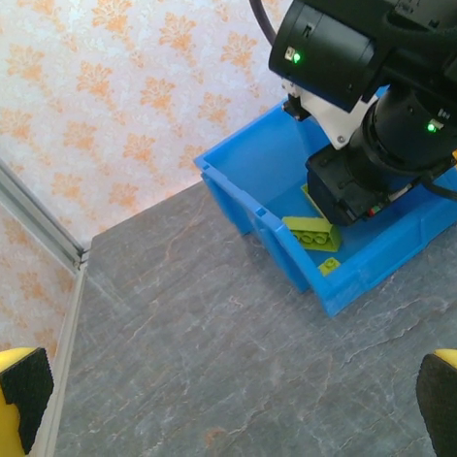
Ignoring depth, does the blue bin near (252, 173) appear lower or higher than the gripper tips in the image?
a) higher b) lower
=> a
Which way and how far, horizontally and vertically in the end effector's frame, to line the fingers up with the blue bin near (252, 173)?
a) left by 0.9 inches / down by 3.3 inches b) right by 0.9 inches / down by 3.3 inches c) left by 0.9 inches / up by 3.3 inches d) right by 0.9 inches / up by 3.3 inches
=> b
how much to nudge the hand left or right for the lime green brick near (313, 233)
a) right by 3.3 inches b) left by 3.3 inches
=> a
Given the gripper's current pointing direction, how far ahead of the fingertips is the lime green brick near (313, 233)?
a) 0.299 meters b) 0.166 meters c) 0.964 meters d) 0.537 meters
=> a
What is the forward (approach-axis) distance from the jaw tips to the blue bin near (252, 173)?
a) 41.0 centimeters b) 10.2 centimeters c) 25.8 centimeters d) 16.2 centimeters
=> a
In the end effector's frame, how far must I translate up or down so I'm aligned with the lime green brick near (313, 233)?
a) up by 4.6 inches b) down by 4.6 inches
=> b
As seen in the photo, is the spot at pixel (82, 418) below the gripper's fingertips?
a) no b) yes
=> b
